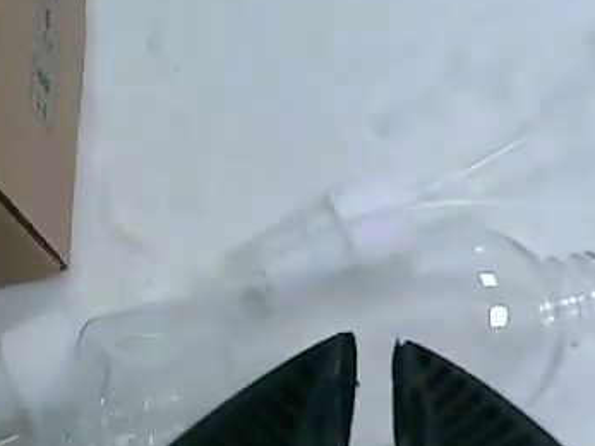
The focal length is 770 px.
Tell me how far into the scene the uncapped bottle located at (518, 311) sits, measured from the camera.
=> From the viewpoint of this photo, the uncapped bottle located at (518, 311) is 19.3 centimetres away.
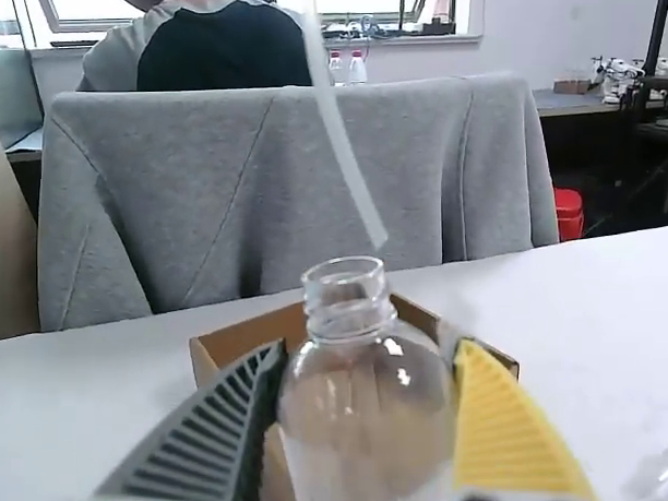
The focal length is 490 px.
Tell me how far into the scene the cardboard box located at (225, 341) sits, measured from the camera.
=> From the viewpoint of this photo, the cardboard box located at (225, 341) is 36.0 centimetres away.
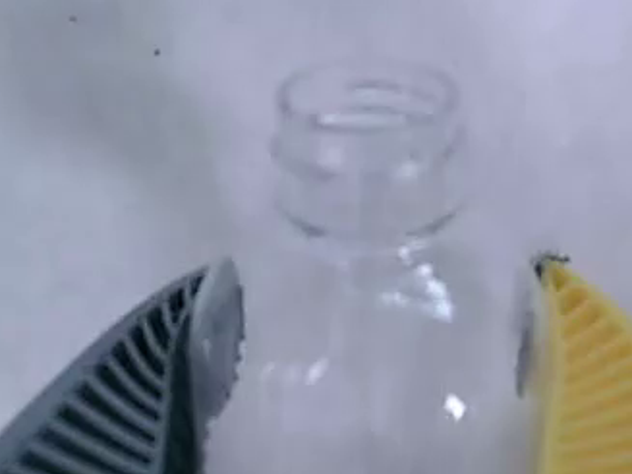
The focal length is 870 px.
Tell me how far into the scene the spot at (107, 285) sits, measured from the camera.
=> From the viewpoint of this photo, the spot at (107, 285) is 14.0 centimetres away.
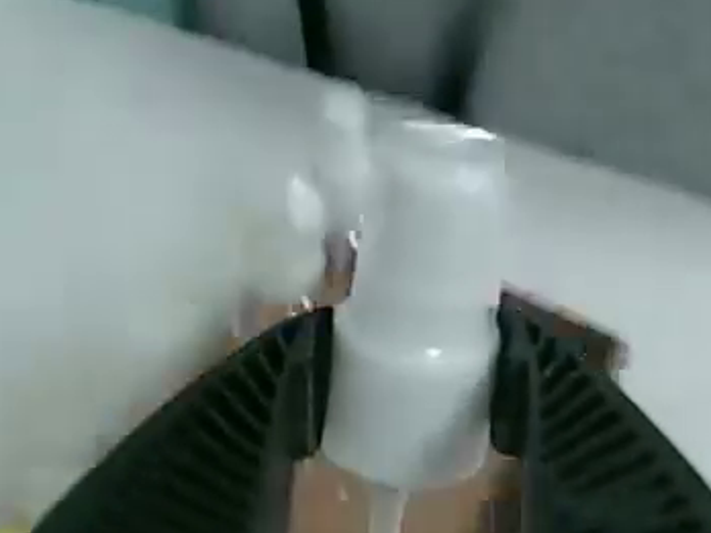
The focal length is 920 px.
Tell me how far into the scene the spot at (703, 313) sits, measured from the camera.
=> From the viewpoint of this photo, the spot at (703, 313) is 45.7 centimetres away.
